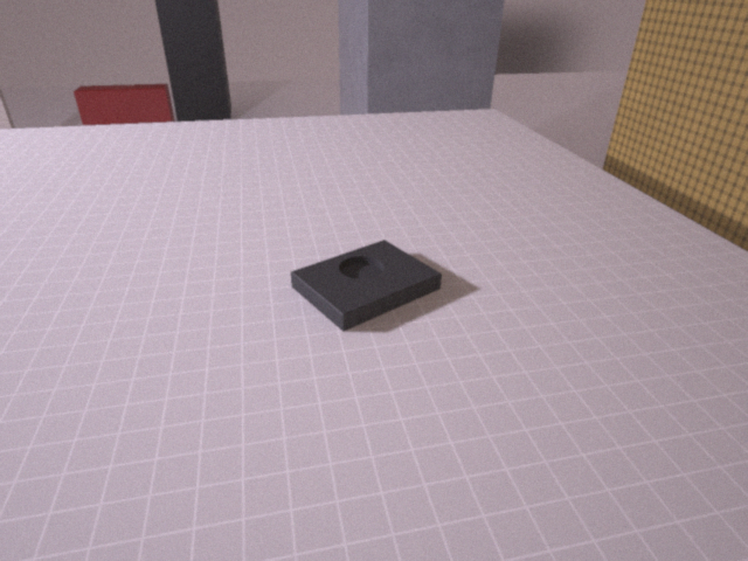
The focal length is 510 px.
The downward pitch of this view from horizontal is 32 degrees.
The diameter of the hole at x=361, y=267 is 1.0 inches.
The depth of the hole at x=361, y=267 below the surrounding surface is 0.2 inches.
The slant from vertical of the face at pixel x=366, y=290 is 90 degrees.
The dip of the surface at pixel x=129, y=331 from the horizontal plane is 0 degrees.
